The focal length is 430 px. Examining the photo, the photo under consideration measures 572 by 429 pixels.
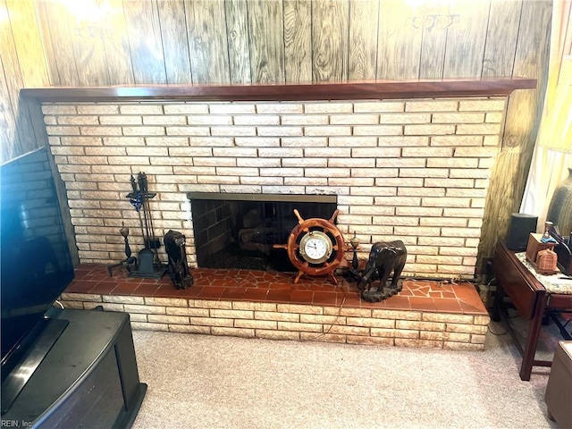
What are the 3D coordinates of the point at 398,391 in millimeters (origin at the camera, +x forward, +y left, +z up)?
(2158, -561, -882)

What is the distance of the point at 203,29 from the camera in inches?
96.0

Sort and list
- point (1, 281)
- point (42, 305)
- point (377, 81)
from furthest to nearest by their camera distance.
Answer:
point (377, 81)
point (42, 305)
point (1, 281)

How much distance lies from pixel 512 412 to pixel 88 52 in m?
2.98

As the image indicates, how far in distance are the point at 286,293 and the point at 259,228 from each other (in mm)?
477

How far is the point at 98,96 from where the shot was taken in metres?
2.49

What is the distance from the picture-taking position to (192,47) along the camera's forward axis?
2.48 meters

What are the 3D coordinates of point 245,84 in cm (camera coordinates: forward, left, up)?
(249, 23, 75)

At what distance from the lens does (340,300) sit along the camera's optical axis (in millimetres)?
2488

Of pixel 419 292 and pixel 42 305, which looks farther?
pixel 419 292

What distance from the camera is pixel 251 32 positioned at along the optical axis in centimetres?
242

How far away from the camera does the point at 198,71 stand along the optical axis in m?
2.53

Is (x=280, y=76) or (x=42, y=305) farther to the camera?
(x=280, y=76)

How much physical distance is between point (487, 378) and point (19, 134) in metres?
2.89

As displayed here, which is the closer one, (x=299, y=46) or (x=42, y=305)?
(x=42, y=305)

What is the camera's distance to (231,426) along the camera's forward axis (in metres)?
1.98

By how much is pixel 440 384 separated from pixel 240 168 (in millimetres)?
1609

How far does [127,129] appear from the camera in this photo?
103 inches

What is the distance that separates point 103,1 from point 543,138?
102 inches

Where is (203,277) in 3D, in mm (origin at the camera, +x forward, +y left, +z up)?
(2781, 532, -406)

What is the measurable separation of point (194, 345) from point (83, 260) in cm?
108

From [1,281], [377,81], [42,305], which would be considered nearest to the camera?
[1,281]

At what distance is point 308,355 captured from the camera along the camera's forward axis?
2.43 m
